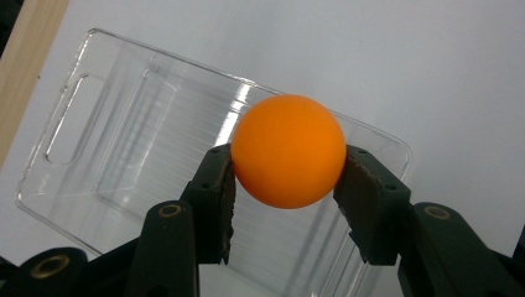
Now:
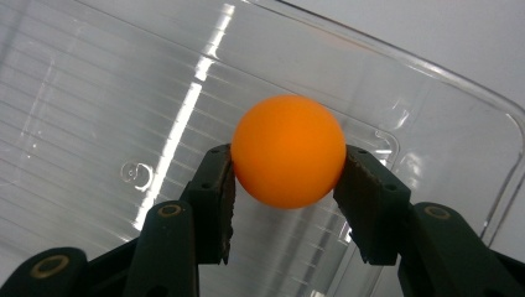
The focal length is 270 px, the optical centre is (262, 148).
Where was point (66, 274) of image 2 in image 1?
on the gripper
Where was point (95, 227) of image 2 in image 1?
hidden
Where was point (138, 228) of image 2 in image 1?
hidden
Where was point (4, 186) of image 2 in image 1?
[144, 186]
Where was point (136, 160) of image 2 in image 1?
hidden
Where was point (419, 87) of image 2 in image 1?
[393, 125]
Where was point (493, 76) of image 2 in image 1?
[441, 118]
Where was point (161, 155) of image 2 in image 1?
hidden
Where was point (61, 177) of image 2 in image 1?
[176, 181]
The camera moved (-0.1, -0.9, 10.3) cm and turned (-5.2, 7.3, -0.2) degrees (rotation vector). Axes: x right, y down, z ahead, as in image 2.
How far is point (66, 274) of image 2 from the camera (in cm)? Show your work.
In image 1: it moves with the camera, so can't triangulate
Depth ~ 5.0 cm
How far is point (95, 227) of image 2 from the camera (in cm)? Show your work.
In image 1: hidden, so can't triangulate
Depth ~ 16.1 cm
